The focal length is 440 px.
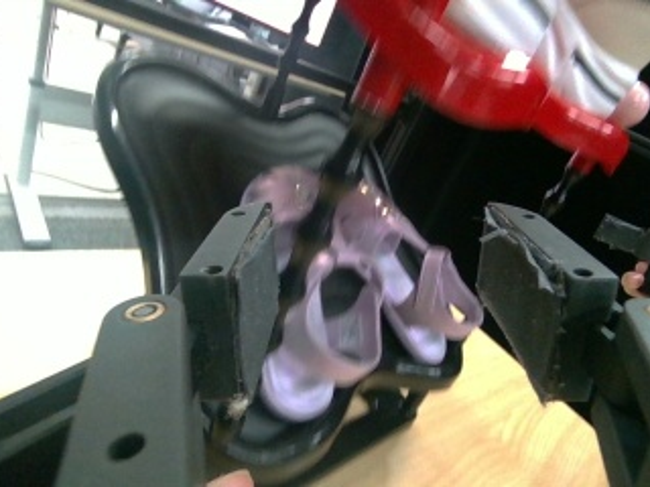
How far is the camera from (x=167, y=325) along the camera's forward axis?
6.9 centimetres

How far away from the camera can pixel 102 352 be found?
0.211 feet

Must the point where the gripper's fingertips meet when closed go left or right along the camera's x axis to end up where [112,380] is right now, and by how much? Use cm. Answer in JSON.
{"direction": "left", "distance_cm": 4.4}

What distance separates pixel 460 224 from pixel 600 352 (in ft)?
4.80

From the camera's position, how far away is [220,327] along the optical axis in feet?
0.26

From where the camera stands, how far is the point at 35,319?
37.8 cm

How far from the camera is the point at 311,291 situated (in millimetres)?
229

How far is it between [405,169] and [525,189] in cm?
43.8

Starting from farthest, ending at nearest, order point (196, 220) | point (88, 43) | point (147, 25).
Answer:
point (88, 43), point (147, 25), point (196, 220)

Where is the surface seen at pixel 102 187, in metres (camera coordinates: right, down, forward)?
(-0.896, -0.226, 1.833)

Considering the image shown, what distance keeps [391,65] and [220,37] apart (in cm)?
102.6

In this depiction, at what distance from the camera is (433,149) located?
4.999 feet

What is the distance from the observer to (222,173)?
0.33 meters

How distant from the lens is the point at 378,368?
321 millimetres

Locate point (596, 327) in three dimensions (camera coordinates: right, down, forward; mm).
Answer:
(48, 15, 74)

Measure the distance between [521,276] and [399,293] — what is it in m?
0.27

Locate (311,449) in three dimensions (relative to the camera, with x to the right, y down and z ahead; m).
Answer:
(-0.007, 0.116, 0.248)

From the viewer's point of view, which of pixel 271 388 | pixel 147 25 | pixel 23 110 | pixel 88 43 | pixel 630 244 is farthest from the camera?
pixel 88 43

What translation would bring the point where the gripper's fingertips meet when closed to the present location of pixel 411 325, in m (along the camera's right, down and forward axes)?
(0.053, 0.058, 0.236)

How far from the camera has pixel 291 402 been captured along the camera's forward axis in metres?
0.25

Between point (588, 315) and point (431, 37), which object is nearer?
point (588, 315)

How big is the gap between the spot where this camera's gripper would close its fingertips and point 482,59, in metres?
0.09

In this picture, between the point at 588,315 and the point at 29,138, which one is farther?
the point at 29,138

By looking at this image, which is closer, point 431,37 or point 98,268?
point 431,37

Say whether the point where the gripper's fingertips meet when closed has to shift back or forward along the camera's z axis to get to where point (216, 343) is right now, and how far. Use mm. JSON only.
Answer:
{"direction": "back", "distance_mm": 32}
